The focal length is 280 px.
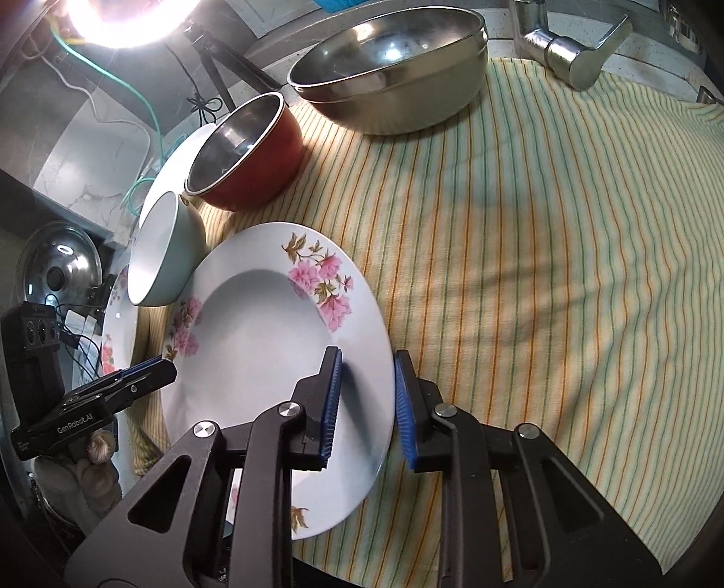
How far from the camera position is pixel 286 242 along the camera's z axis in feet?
0.536

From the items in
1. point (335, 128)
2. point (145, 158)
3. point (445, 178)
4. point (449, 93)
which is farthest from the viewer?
point (145, 158)

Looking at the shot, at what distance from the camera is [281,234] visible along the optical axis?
167mm

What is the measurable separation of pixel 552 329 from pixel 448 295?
58mm

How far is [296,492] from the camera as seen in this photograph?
117 mm

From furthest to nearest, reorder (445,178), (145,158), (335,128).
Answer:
(145,158) → (335,128) → (445,178)

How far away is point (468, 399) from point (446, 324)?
1.59 inches

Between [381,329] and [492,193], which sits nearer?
[381,329]

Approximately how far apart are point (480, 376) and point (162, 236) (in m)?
0.302

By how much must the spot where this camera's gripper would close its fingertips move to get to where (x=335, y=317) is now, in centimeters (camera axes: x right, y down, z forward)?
(-1.4, -2.1, 0.7)

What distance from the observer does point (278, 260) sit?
16.4 cm

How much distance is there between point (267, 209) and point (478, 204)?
16.3cm

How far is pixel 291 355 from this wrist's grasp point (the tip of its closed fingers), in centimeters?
5.4

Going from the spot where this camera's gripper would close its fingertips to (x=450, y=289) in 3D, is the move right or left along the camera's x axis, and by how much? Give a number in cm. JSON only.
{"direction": "right", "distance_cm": 4.5}

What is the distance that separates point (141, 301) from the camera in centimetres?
17.7

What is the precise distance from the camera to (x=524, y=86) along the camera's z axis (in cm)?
15.4

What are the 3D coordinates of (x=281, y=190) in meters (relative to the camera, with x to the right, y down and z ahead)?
(-0.068, -0.080, 0.217)

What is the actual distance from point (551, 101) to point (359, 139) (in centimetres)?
16.0

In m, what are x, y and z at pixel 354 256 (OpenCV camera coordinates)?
(-0.005, -0.018, 0.169)

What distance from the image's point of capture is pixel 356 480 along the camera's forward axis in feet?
0.341

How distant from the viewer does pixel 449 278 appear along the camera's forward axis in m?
0.143

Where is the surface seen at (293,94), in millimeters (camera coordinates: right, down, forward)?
(-109, -303, 354)

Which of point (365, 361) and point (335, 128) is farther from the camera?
point (335, 128)

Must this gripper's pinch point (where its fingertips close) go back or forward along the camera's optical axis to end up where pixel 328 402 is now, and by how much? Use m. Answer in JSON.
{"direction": "back", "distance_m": 0.043}

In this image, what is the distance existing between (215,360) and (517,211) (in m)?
0.226

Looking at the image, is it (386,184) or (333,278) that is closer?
(333,278)

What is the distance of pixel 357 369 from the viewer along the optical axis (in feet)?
0.400
